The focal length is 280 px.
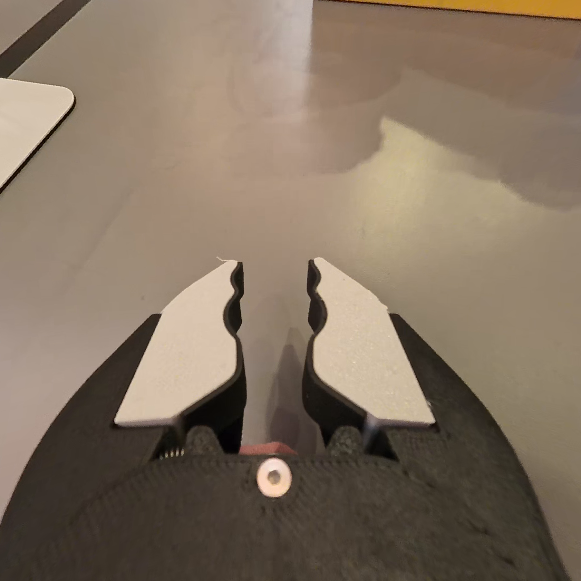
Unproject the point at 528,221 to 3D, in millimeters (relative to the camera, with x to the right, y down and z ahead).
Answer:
(149, -44, 184)

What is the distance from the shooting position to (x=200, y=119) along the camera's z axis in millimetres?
243

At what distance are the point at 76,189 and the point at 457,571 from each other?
29.9 centimetres

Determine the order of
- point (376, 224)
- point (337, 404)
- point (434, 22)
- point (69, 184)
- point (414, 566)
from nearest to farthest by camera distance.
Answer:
point (414, 566)
point (337, 404)
point (376, 224)
point (69, 184)
point (434, 22)

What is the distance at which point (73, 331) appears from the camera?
17.4 centimetres

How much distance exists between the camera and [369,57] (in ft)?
0.845

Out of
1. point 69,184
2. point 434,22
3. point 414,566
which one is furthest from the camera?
point 434,22

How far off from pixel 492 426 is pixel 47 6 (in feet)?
2.051

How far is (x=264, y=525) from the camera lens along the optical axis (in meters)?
0.044

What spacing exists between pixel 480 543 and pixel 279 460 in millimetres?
32

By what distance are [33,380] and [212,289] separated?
6.02 inches

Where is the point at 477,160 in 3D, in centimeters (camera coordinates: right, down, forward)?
(13.2, -9.3, 20.5)

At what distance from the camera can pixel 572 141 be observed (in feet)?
0.673

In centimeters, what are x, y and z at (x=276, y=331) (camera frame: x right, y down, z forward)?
(-1.0, 2.4, 16.7)

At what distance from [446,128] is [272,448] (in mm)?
253

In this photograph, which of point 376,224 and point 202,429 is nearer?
point 202,429

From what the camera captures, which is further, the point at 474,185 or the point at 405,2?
the point at 405,2

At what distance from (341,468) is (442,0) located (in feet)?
1.324

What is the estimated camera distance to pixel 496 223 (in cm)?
18.5

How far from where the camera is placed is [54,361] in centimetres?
16.7

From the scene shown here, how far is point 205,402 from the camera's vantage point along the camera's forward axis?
6.5 centimetres

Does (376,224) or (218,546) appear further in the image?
(376,224)

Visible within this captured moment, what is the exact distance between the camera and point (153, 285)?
0.183 metres
